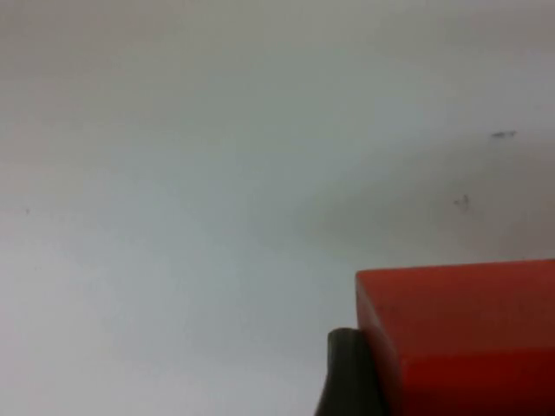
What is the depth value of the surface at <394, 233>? 26.0 cm or so.
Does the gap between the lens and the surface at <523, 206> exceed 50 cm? No.
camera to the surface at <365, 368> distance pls Looks like 9.4 cm.
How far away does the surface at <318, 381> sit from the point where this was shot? 27.0 cm.
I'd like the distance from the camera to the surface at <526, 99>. It's 25.1 cm away.
